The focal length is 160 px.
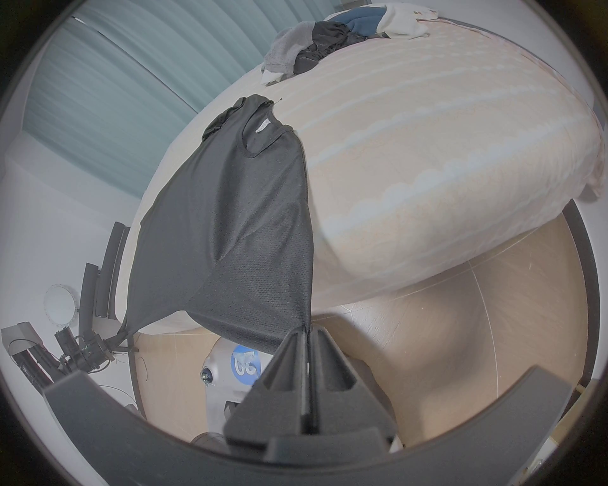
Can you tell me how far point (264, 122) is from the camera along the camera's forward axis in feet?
0.787

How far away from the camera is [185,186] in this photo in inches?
11.47

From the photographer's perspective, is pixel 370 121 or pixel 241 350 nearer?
pixel 370 121

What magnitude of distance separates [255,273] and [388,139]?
174 millimetres

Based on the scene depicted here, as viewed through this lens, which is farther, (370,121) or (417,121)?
(370,121)

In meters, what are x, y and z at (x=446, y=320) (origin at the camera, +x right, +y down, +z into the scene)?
(0.397, 0.216, 0.343)

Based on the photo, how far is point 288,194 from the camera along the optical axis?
0.151 meters

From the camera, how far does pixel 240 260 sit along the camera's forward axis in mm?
157

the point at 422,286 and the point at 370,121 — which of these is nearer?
the point at 370,121

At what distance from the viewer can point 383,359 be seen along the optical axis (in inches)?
15.16

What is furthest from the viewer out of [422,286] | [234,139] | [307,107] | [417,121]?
[422,286]

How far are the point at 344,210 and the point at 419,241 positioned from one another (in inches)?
2.78

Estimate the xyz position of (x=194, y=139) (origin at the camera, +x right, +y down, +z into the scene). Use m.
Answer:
(-0.432, -0.409, 0.503)

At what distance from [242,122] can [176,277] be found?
301 millimetres

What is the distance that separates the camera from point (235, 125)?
271 mm

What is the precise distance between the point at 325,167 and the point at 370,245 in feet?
0.277

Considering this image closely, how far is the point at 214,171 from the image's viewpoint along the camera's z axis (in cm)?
23.8

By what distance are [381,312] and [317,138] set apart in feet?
1.572

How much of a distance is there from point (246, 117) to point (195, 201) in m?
0.190

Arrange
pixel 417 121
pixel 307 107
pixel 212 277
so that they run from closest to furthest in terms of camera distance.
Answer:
pixel 417 121 < pixel 212 277 < pixel 307 107

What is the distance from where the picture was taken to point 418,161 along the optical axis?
10.8 cm

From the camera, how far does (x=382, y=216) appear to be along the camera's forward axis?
11.7cm

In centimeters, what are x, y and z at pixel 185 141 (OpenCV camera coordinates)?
(-59.4, -50.7, 62.3)
